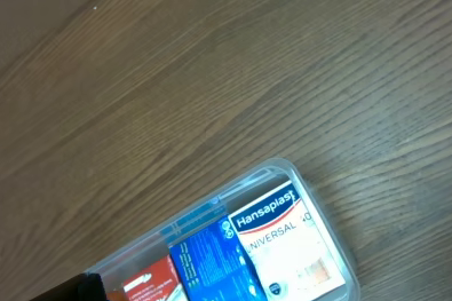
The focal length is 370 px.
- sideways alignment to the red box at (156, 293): 0.130 meters to the left
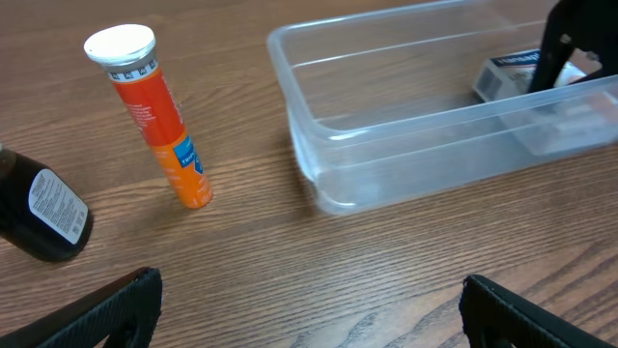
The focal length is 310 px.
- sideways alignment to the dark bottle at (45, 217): 0.173 meters to the left
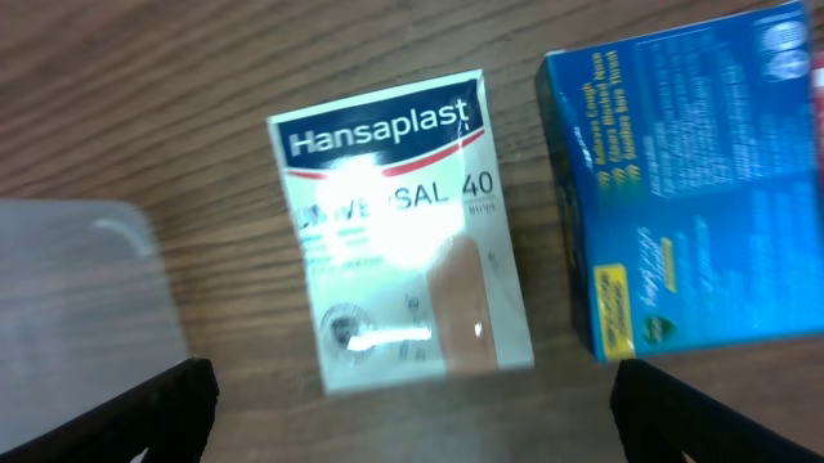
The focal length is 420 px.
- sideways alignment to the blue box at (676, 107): 0.089 meters to the right
